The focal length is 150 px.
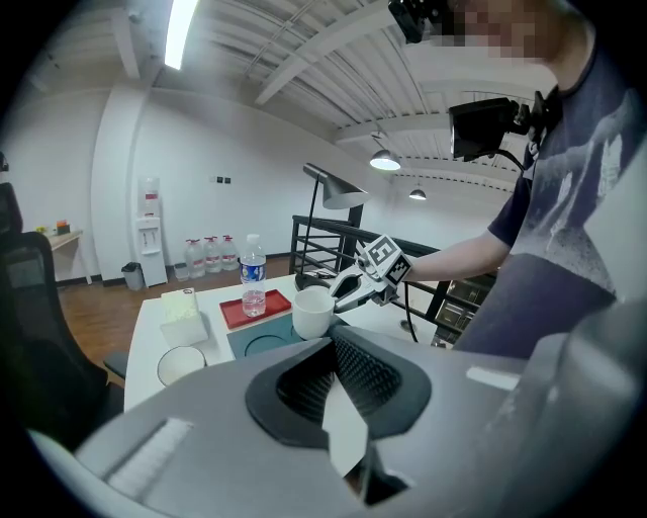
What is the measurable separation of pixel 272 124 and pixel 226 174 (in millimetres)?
1092

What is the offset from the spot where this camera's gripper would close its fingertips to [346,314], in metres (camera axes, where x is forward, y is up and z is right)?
(0.376, -0.140, 0.056)

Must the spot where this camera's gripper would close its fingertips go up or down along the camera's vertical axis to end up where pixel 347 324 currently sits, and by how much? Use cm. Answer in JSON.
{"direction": "down", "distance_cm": 10.9}

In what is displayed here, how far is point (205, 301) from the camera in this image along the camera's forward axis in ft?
1.31

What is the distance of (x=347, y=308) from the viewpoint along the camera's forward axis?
31.0 cm

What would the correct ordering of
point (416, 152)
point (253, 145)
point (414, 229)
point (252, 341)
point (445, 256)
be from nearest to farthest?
point (252, 341)
point (445, 256)
point (253, 145)
point (416, 152)
point (414, 229)

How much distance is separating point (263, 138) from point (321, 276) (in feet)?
8.19

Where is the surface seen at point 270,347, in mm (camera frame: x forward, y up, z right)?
(246, -168, -103)

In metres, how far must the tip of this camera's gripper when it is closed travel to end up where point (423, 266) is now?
0.30

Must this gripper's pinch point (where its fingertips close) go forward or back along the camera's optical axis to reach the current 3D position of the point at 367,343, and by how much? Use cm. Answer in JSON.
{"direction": "back", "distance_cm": 2.8}

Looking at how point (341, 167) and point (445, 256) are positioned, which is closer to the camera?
point (445, 256)

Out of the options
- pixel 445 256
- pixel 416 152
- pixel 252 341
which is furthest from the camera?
pixel 416 152

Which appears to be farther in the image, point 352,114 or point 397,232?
point 397,232

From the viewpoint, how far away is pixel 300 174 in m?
2.54

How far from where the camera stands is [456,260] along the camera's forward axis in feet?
0.94

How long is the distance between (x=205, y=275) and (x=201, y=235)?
1.972 ft

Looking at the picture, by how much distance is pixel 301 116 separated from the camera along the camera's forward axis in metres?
2.12

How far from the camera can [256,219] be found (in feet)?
7.65

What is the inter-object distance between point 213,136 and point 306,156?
156.6cm

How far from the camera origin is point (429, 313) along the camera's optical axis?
2.509 feet

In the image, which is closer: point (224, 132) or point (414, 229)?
point (224, 132)

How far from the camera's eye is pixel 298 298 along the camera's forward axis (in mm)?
298

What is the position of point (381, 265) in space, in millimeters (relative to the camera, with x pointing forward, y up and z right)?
(280, -18, 104)

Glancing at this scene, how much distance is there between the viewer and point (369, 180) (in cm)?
365.9

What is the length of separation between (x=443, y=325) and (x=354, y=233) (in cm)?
82.0

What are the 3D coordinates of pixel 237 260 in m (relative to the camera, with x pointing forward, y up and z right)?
(2.268, -0.073, -1.457)

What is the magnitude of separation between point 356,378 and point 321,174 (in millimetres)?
542
